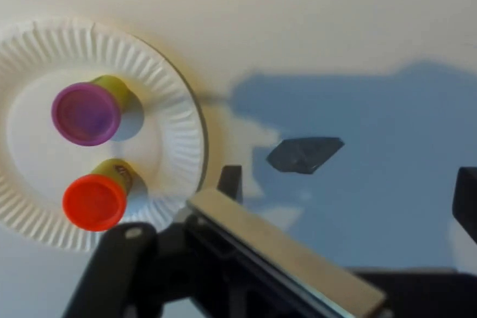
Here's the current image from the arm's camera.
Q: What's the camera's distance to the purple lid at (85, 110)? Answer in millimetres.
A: 306 millimetres
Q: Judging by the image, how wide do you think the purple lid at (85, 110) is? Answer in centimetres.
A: 4.9 centimetres
